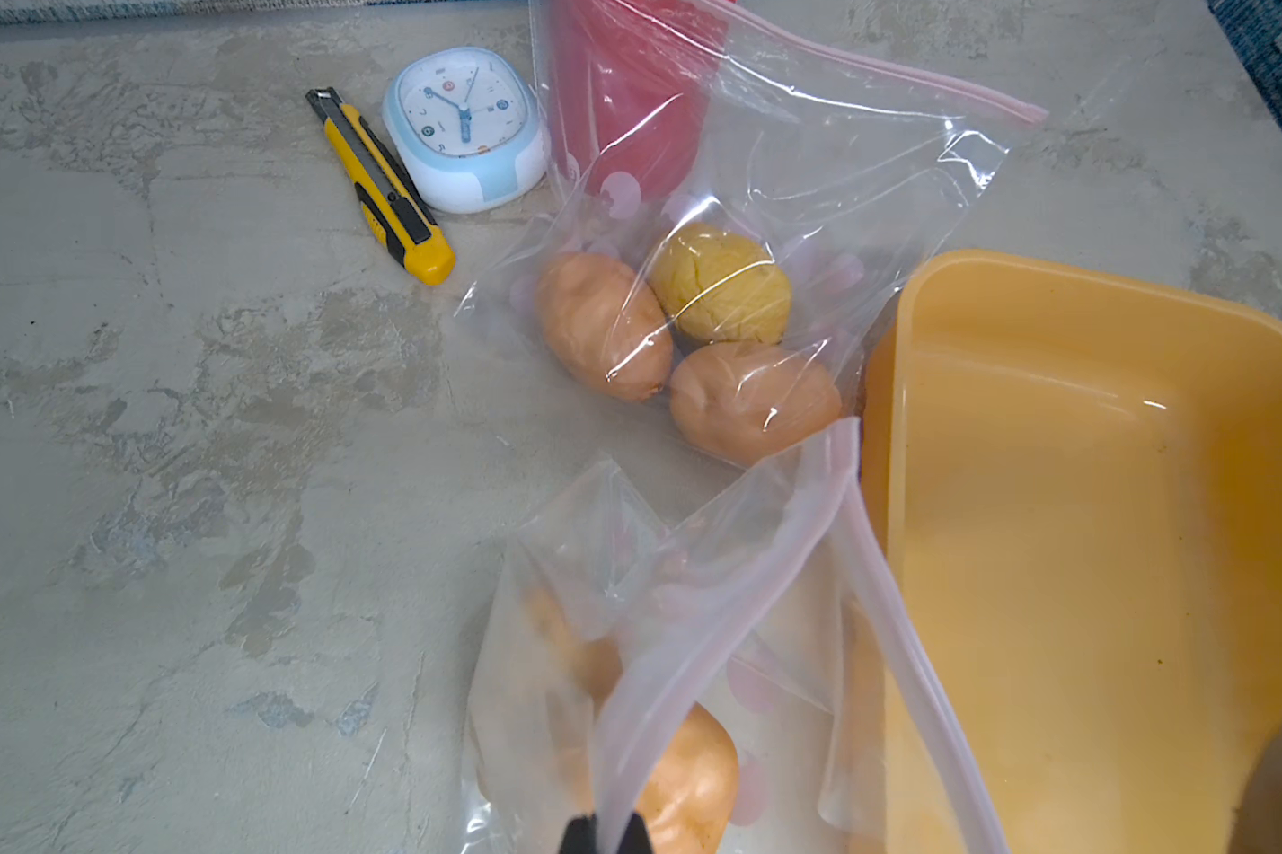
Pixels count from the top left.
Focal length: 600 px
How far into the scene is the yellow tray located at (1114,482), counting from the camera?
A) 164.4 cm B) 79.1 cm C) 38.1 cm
C)
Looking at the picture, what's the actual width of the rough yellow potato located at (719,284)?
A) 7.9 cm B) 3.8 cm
A)
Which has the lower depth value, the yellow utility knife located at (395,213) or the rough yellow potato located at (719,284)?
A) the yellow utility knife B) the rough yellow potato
B)
